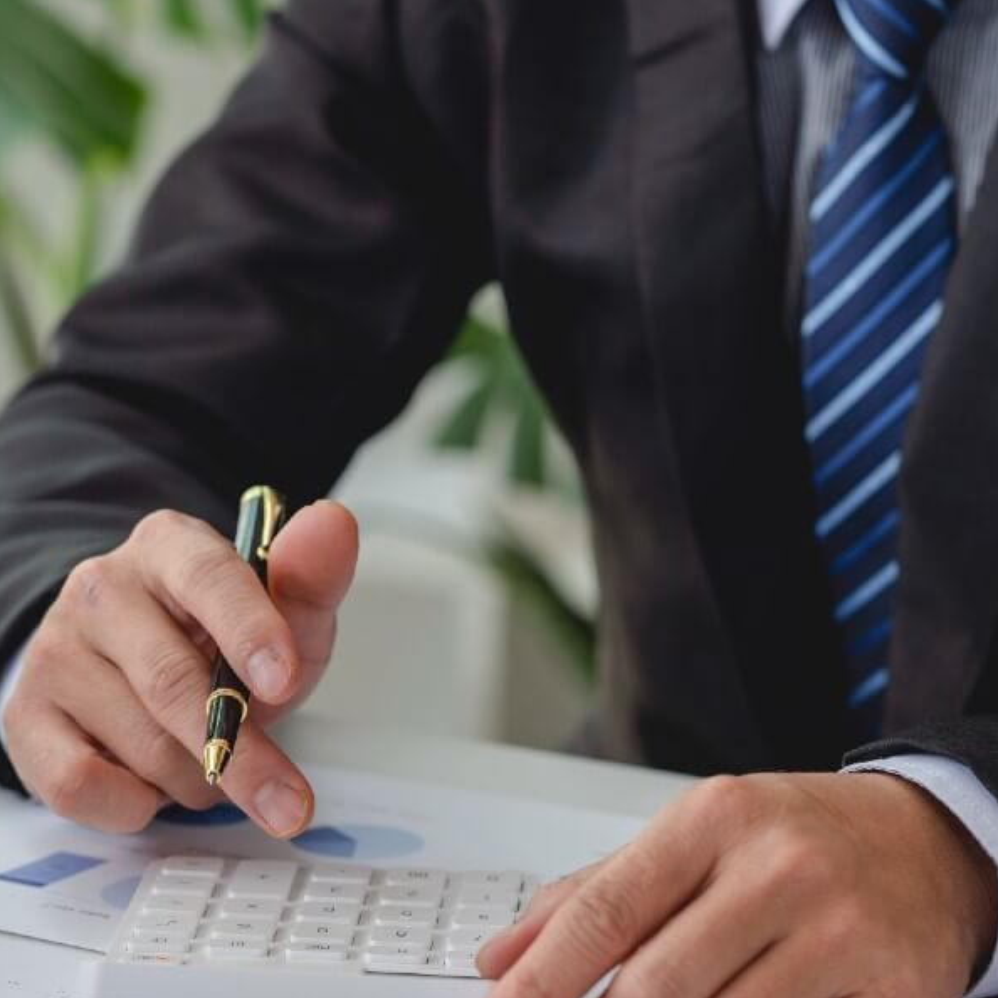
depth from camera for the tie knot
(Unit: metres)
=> That's 1.58 m.
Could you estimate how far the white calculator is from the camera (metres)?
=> About 1.21 m.
